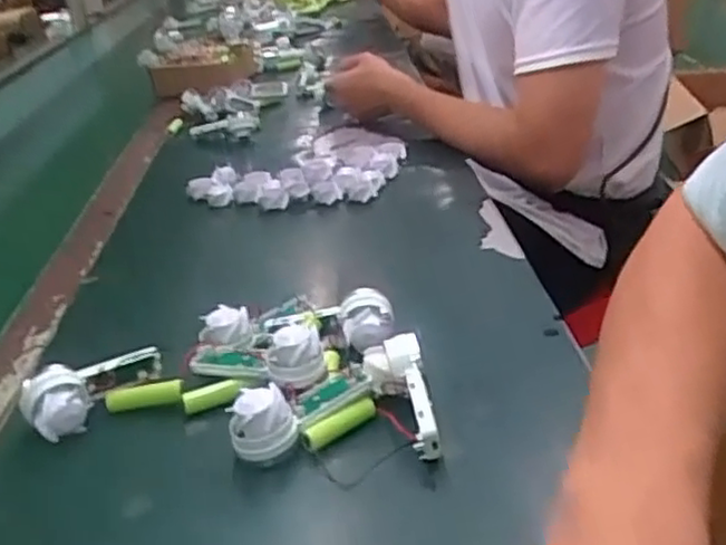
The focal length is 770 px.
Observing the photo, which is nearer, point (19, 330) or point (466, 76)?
point (19, 330)

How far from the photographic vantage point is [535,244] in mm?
1005

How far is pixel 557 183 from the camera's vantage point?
0.872 m

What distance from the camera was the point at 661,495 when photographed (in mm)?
277

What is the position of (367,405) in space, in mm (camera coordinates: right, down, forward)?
(3, 85, 486)

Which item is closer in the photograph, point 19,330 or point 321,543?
point 321,543

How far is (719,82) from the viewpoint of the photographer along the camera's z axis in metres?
2.260

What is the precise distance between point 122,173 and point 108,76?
709mm

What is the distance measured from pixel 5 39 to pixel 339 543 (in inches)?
61.75

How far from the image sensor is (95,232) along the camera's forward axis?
31.45 inches

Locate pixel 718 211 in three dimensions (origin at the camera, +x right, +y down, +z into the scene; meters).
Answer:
(0.165, -0.028, 0.359)

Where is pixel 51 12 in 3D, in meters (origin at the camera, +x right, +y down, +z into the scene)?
(-0.743, -0.619, 1.809)

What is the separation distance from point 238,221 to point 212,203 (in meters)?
0.042

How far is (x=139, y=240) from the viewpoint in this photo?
2.468 feet

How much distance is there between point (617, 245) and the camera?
1023 mm

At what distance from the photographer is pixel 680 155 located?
2137mm

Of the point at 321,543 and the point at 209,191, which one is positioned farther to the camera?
the point at 209,191

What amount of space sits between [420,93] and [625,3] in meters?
0.249

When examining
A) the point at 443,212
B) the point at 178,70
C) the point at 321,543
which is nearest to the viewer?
the point at 321,543

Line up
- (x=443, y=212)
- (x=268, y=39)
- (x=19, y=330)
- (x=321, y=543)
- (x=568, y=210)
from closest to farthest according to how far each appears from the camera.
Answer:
(x=321, y=543) → (x=19, y=330) → (x=443, y=212) → (x=568, y=210) → (x=268, y=39)

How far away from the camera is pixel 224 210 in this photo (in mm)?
800

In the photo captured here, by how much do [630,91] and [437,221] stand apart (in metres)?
0.355

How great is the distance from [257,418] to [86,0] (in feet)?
5.565
